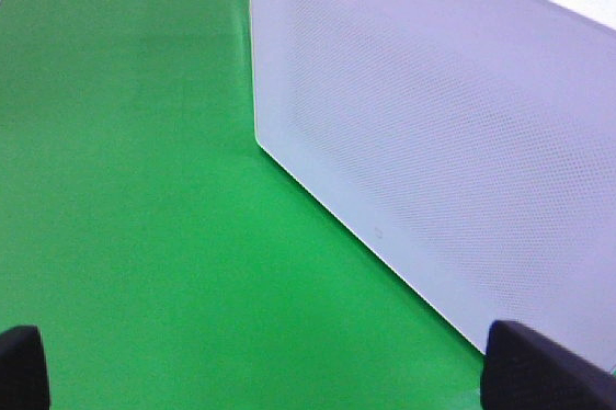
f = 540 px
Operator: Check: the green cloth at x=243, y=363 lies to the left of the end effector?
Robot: yes
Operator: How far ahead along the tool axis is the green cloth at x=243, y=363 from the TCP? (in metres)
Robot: 0.225 m
